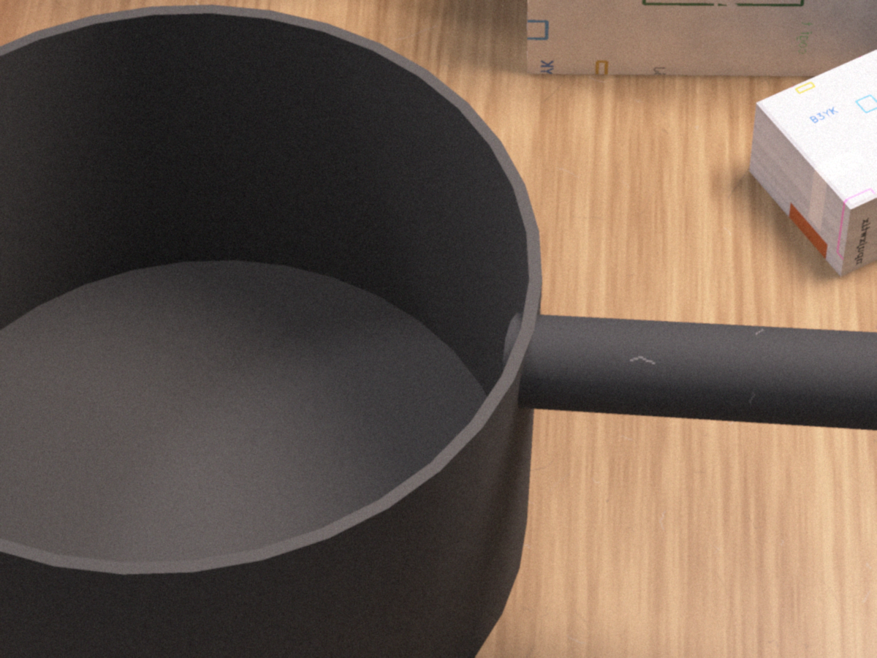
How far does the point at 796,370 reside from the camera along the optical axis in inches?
24.65

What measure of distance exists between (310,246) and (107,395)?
0.07 meters

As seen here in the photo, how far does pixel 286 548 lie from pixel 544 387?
0.07 metres

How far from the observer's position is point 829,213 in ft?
2.52

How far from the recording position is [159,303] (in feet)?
2.53

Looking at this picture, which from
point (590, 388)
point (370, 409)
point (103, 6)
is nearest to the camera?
point (590, 388)

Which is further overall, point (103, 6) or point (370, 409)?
point (103, 6)

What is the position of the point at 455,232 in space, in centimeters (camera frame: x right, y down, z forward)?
(0.4, -2.4, 72.4)

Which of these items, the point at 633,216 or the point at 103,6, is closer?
the point at 633,216

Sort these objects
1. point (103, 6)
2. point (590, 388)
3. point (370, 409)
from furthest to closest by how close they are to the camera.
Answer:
1. point (103, 6)
2. point (370, 409)
3. point (590, 388)

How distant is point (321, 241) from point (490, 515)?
0.423 feet

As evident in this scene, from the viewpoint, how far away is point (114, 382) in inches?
29.70

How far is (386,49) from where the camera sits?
0.70 metres

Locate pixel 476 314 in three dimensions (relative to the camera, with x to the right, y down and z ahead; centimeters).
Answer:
(1.0, -0.4, 73.4)

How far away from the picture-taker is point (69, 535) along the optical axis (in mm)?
724

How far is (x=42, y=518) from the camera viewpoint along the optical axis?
72.7 cm

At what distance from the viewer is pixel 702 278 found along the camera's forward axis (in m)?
0.78

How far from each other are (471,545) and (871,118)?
7.49 inches

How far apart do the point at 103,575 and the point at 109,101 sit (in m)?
0.17

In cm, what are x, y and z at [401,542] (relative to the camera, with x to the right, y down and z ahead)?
(-0.8, 4.7, 63.1)

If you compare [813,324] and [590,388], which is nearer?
[590,388]

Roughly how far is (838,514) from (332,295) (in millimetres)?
148

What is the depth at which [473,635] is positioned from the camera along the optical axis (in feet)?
2.28
